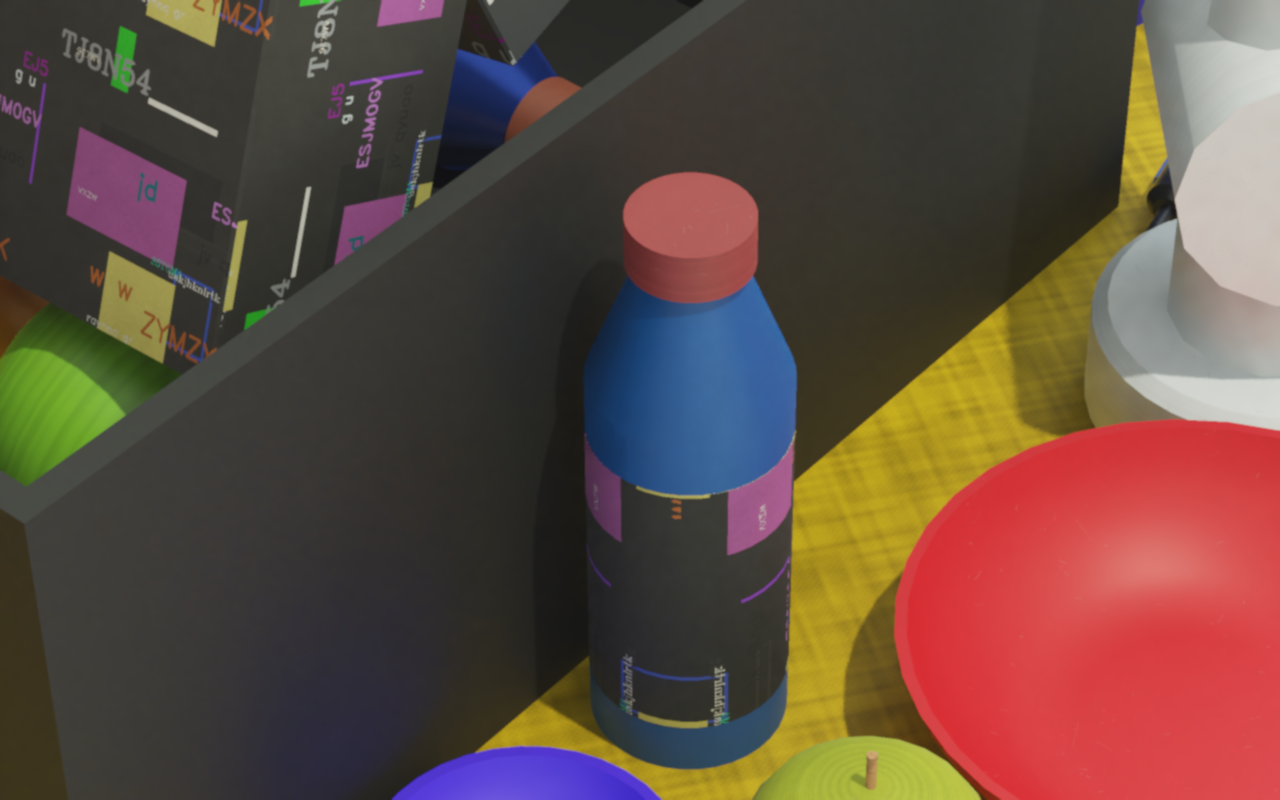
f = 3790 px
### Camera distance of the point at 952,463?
About 1007 mm.

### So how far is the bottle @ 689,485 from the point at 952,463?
About 162 mm, straight-line.

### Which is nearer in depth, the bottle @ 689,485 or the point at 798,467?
The bottle @ 689,485 is nearer the lens.

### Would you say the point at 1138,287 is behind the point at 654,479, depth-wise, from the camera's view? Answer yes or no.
Yes

